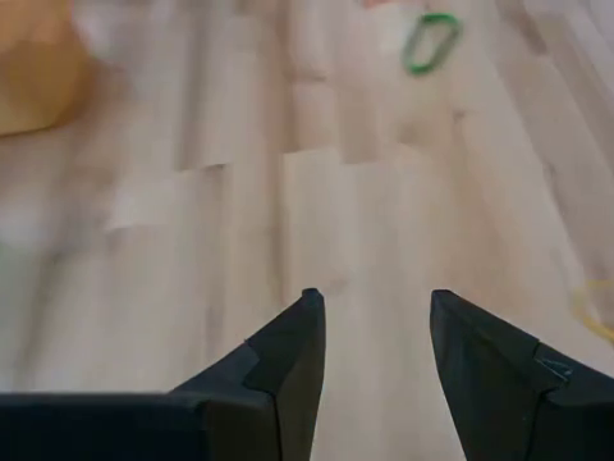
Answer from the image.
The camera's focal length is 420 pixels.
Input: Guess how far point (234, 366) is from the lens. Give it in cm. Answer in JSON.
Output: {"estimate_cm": 6.6}
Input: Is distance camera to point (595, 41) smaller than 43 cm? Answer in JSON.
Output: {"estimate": true}
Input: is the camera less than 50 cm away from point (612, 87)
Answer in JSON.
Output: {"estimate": true}
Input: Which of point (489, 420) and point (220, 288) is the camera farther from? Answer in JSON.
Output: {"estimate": "point (220, 288)"}
